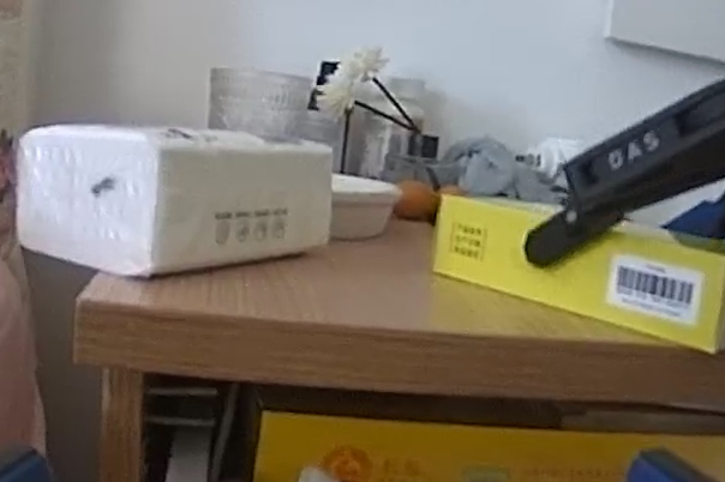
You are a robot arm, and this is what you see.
**The white tissue pack less wide than 0.04 m? True or false?**
false

**Let me know the depth of the white tissue pack.**
0.354 m

